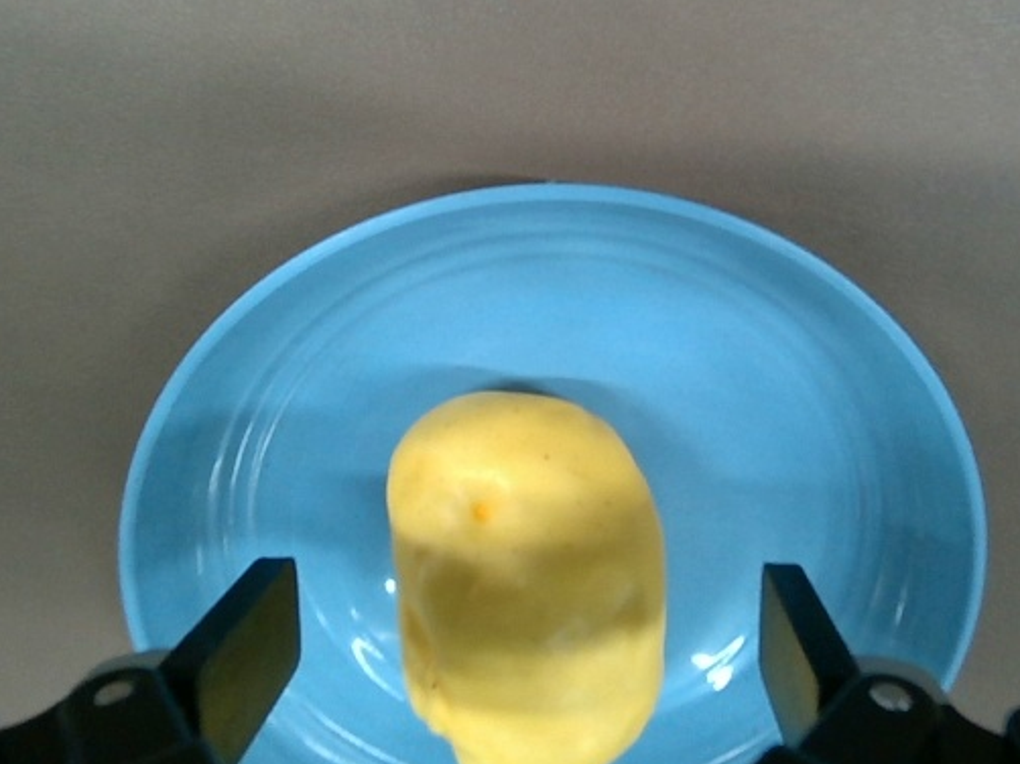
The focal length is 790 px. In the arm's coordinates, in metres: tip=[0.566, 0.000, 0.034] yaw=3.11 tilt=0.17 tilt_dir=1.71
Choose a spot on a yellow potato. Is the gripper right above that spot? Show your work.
Yellow potato: pixel (525, 586)
Going straight down, the gripper lands at: (536, 579)
Gap right in the image: about -0.002 m
Gap up in the image: about 0.006 m
Image right, in the arm's axes = (cos(yaw), sin(yaw)) = (cos(3.11), sin(3.11)) = (-1.000, 0.032)
Image up, in the arm's axes = (-sin(yaw), cos(yaw)) = (-0.032, -1.000)
Move = gap right * image right + gap up * image up = -0.002 * (-1.000, 0.032) + 0.006 * (-0.032, -1.000) = (0.002, -0.006) m
New position = tip + move = (0.566, 0.000) + (0.002, -0.006) = (0.568, -0.006) m
Distance to move = sqrt(0.002^2 + (-0.006)^2) = 0.006 m
Lined up (within 0.02 m)? 0.006 < 0.02, so yes
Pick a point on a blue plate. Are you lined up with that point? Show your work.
Blue plate: pixel (787, 354)
Going straight down, the gripper lands at: (536, 579)
Gap right in the image: about 0.058 m
Gap up in the image: about 0.039 m
Image right, in the arm's axes = (cos(yaw), sin(yaw)) = (cos(3.11), sin(3.11)) = (-1.000, 0.032)
Image up, in the arm's axes = (-sin(yaw), cos(yaw)) = (-0.032, -1.000)
Move = gap right * image right + gap up * image up = 0.058 * (-1.000, 0.032) + 0.039 * (-0.032, -1.000) = (-0.059, -0.037) m
New position = tip + move = (0.566, 0.000) + (-0.059, -0.037) = (0.507, -0.037) m
Distance to move = sqrt((-0.059)^2 + (-0.037)^2) = 0.070 m
Lined up (within 0.02 m)? 0.070 >= 0.02, so no
